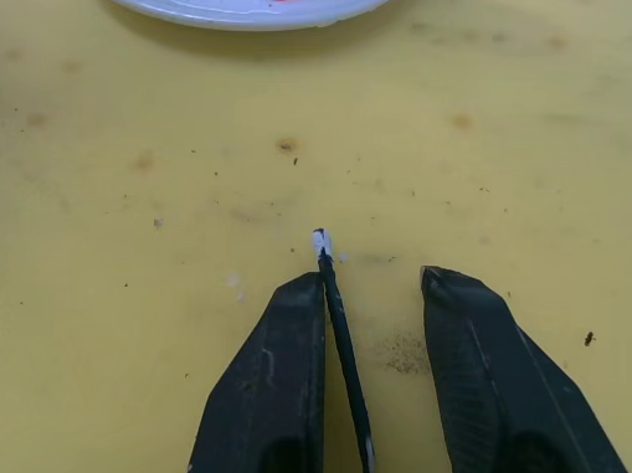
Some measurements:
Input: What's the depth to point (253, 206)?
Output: About 11.5 centimetres.
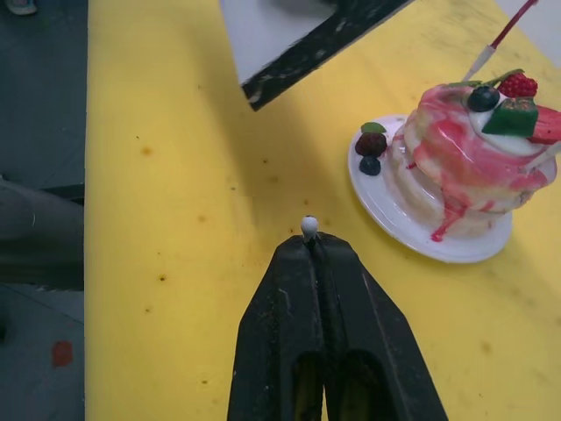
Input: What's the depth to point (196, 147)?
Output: About 22.4 centimetres.
